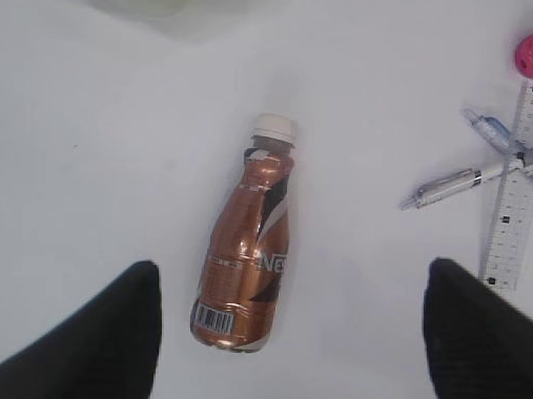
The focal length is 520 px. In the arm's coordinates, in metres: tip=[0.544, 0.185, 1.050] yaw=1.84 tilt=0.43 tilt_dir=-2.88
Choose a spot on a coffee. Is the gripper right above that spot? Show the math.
Coffee: at (250, 253)
Spot straight below the gripper: (285, 229)
Gap right in the picture ≈ -0.024 m
Gap up in the picture ≈ -0.015 m
Picture right, in the arm's axes = (cos(yaw), sin(yaw)) = (cos(1.84), sin(1.84)) = (-0.266, 0.964)
Picture up, in the arm's axes = (-sin(yaw), cos(yaw)) = (-0.964, -0.266)
Move = gap right · picture right + gap up · picture up = -0.024 · (-0.266, 0.964) + (-0.015) · (-0.964, -0.266) = (0.021, -0.019) m
New position = tip + move = (0.544, 0.185) + (0.021, -0.019) = (0.565, 0.166) m
Length of the move = √(0.021² + (-0.019)²) = 0.028 m
Lined up (within 0.02 m)? 0.028 ≥ 0.02, so no
